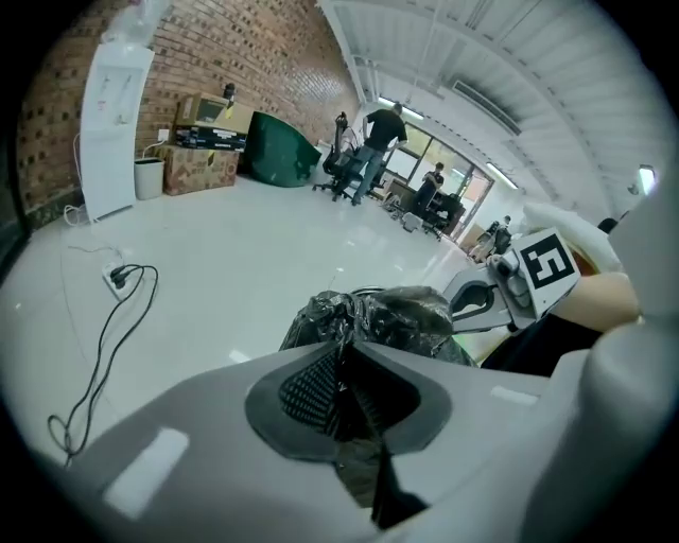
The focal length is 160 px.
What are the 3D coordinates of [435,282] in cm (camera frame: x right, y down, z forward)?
(83.3, 14.9, 130.1)

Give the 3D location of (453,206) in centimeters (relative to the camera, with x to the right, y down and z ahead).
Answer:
(289.8, -155.2, 352.0)

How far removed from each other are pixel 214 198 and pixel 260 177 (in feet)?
2.901

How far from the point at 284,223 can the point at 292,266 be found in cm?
46.8

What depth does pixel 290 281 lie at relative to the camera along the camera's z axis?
63.5cm

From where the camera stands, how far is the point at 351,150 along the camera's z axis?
7.459ft

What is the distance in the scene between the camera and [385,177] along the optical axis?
475.5 cm

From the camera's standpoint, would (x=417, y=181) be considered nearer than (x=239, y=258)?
No

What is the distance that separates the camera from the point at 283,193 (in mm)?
1596

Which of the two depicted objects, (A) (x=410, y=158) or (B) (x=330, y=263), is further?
(A) (x=410, y=158)

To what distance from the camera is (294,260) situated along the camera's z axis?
757 millimetres

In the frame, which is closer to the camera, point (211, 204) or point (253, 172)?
point (211, 204)

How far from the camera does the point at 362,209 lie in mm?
2495

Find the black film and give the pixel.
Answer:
(366, 314)

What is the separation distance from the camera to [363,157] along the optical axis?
2.250 meters

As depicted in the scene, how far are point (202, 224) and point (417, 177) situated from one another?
223.85 inches

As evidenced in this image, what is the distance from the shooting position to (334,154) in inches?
80.03

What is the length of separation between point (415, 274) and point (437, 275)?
1.454 feet
